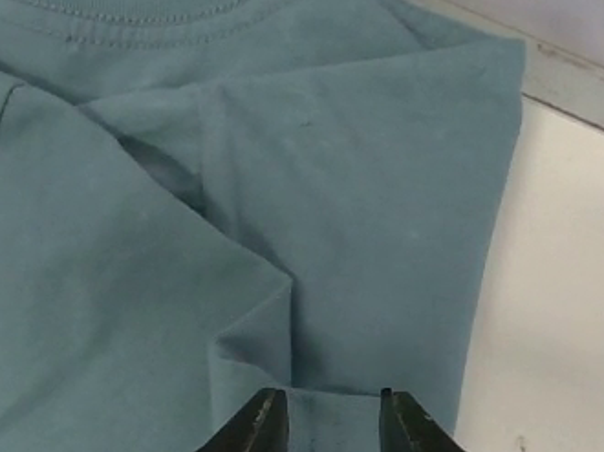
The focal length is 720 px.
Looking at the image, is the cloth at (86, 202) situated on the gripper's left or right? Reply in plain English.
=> Should be left.
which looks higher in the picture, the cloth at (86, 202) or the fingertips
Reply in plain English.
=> The cloth at (86, 202) is higher in the picture.
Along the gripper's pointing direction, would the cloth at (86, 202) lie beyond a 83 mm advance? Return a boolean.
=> false
